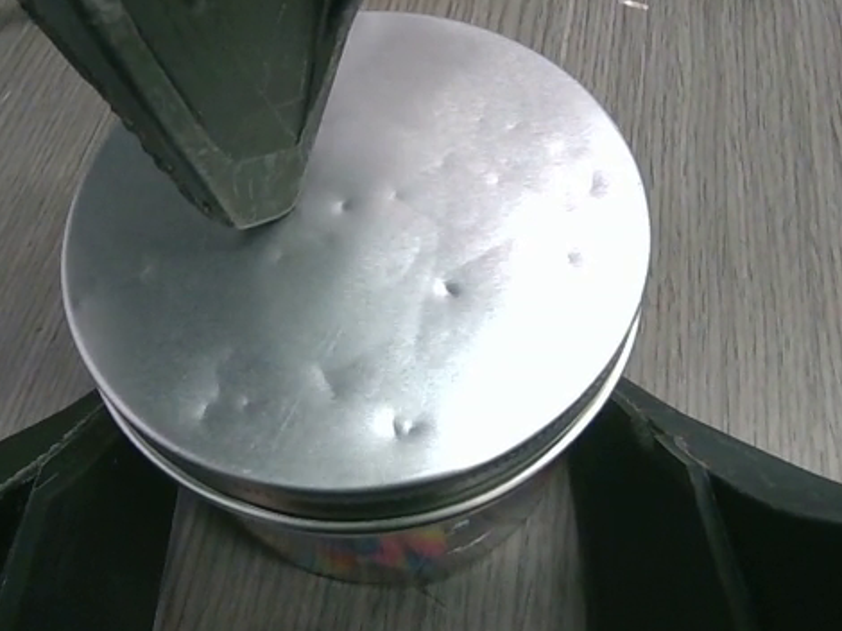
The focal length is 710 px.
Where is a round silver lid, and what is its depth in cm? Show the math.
Position in the image: (380, 341)
Opposite edges: (105, 394), (625, 145)
Span in pixels = √((625 - 105)² + (394 - 145)²) = 577 px
Physical span ≈ 7.7 cm
Depth = focal length × physical span / span in pixels = 710 × 7.7 / 577 = 9.5 cm
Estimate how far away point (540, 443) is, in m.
0.09
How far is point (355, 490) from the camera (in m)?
0.08
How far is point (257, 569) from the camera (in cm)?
14.0
